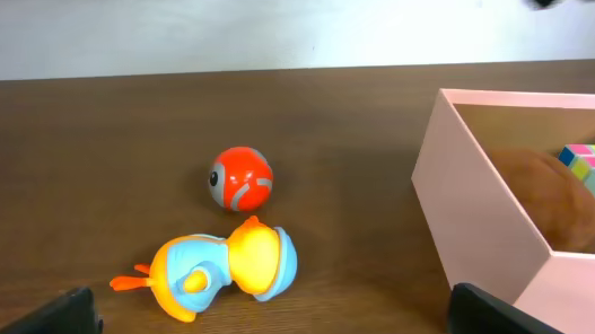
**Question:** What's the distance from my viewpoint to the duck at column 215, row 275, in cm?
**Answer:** 23.2 cm

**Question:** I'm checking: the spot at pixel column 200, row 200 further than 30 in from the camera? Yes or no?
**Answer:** No

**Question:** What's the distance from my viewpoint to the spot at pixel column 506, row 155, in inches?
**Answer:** 11.2 in

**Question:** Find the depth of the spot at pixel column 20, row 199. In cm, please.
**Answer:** 33.7 cm

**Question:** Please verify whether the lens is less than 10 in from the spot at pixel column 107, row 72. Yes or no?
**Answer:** No

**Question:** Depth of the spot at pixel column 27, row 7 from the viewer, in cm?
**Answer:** 49.7 cm

